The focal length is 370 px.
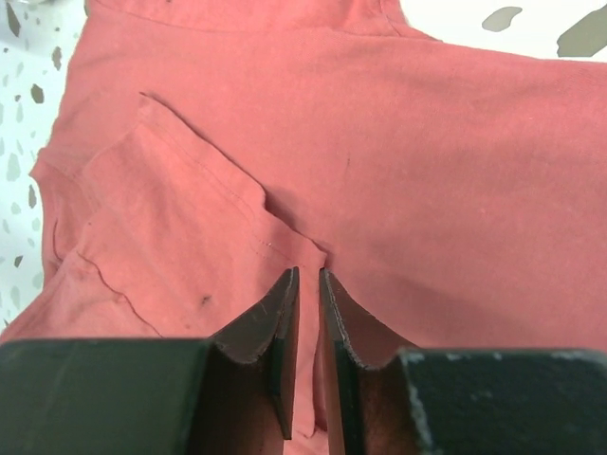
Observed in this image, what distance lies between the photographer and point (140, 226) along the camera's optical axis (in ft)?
0.747

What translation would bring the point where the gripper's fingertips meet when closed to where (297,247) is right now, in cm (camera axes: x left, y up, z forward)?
(0.6, 1.0, 5.2)

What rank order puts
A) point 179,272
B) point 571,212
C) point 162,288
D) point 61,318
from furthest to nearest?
point 61,318 → point 162,288 → point 179,272 → point 571,212

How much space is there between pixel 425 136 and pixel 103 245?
0.233 meters

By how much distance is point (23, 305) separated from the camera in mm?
347

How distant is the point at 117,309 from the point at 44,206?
0.118 meters

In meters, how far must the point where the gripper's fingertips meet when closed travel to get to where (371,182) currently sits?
0.060

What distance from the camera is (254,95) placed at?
0.666ft

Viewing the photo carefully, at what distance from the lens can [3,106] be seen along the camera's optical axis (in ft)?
1.063

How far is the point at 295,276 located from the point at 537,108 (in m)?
0.115

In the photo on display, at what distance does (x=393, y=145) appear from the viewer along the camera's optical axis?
172 mm

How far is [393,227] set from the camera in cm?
17.7

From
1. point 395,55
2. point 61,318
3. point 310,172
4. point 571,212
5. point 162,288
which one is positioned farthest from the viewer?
point 61,318

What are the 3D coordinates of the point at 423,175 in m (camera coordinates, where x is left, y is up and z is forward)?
(-0.050, 0.026, 0.167)

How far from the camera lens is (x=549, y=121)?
14.3cm

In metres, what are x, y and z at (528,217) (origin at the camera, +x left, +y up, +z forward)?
(-0.089, 0.006, 0.151)

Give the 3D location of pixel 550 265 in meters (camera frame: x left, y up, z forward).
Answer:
(-0.097, -0.013, 0.149)

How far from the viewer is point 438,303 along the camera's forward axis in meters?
0.172

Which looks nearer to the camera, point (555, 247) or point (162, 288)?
point (555, 247)

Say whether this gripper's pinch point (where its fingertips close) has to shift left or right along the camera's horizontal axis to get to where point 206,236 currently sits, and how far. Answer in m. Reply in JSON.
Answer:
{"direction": "left", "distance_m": 0.063}

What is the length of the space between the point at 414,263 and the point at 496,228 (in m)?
0.038

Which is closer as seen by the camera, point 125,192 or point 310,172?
point 310,172

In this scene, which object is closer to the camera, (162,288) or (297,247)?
(297,247)

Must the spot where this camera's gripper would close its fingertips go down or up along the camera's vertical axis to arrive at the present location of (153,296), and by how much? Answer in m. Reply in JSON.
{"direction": "down", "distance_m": 0.026}

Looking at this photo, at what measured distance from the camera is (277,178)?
0.203 meters

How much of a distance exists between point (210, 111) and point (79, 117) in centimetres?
12.6

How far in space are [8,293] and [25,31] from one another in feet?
0.777
